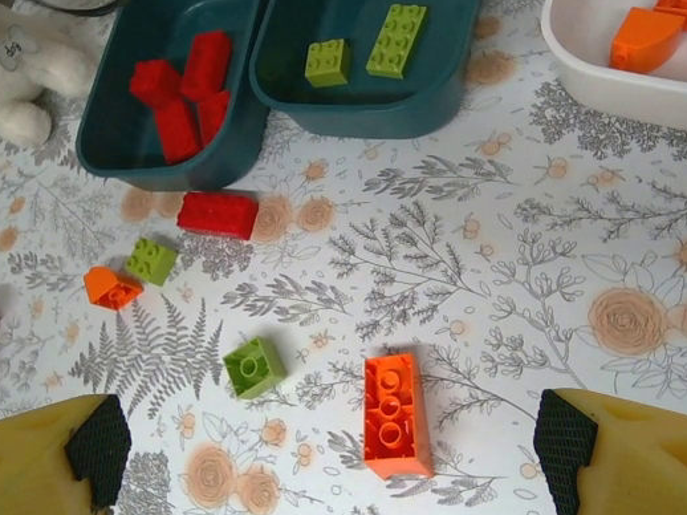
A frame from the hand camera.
TCP centering move for the white container at column 588, row 48 = 18.5 centimeters to the right, 2.7 centimeters up
fingertips to the orange lego at column 398, row 413 = 22.9 centimeters
the white container at column 588, row 48 approach depth from the fingertips = 30.7 centimeters
the red lego at column 218, row 215 along-axis distance ahead of gripper = 31.2 centimeters
the green lego at column 253, row 368 sideways distance from gripper = 5.1 centimeters to the left
left or right from the jaws to the red lego at column 218, row 215 = left
